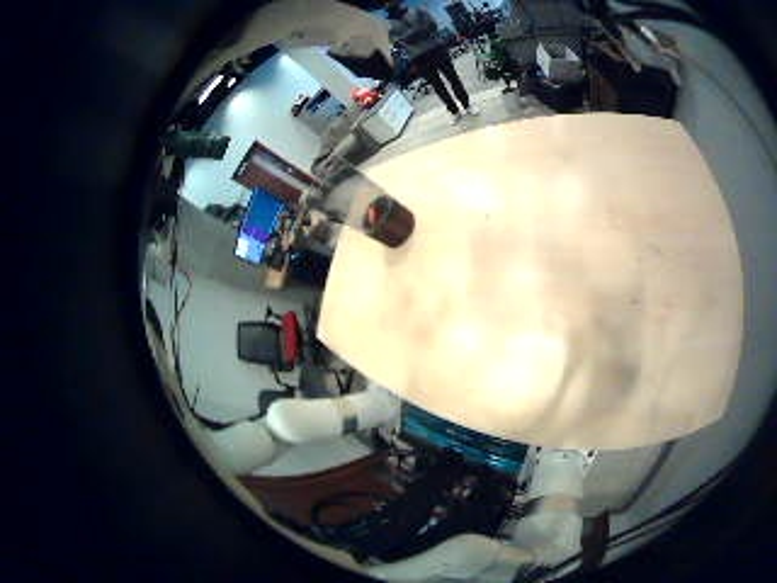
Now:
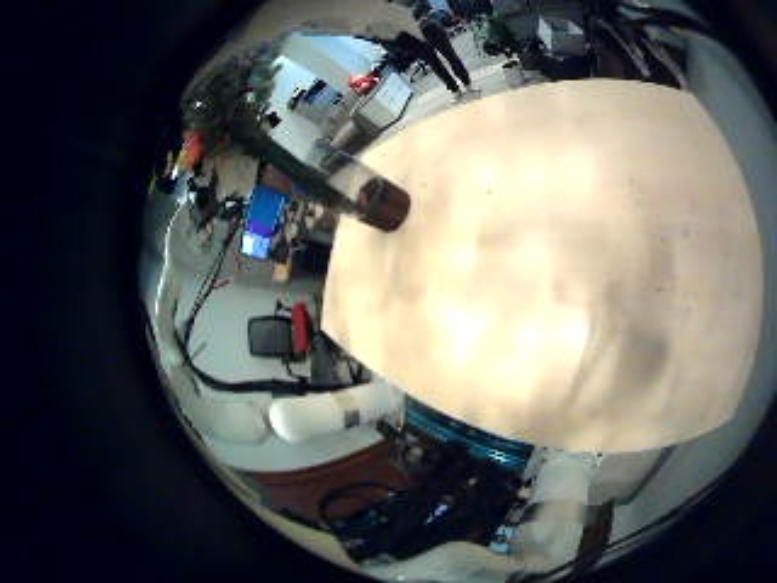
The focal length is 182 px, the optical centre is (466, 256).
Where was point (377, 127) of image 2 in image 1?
[378, 143]
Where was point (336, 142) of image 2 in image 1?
[336, 153]
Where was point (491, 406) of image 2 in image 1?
[485, 413]
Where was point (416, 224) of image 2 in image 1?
[418, 243]
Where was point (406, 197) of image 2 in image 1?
[411, 217]
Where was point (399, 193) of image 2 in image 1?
[405, 212]
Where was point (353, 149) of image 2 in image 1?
[354, 162]
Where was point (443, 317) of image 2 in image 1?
[441, 330]
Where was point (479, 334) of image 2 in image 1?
[475, 346]
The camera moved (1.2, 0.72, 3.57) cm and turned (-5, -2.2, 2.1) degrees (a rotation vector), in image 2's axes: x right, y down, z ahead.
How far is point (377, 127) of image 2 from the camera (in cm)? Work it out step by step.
In image 1: (378, 143)
Lens distortion: too large to triangulate
Depth by eye ≈ 217.8 cm
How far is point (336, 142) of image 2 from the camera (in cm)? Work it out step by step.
In image 1: (336, 153)
Lens distortion: too large to triangulate
Depth by eye ≈ 224.4 cm
